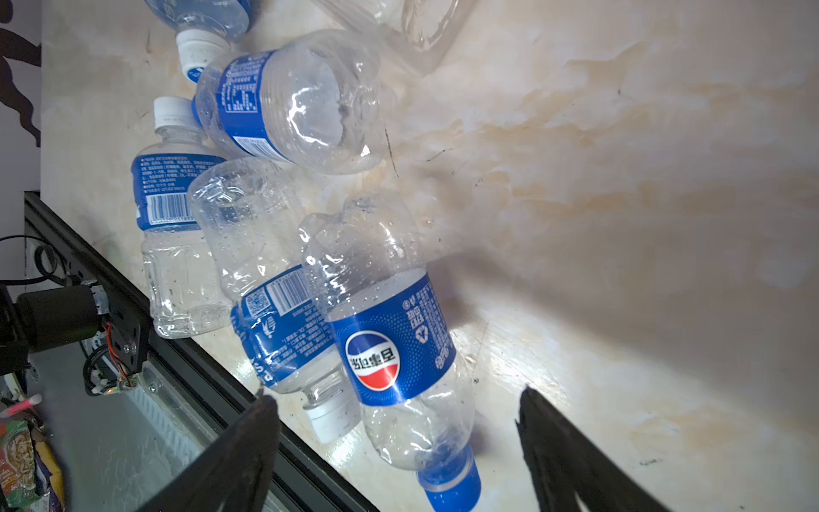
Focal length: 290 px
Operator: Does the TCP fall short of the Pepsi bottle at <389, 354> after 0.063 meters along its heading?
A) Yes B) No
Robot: B
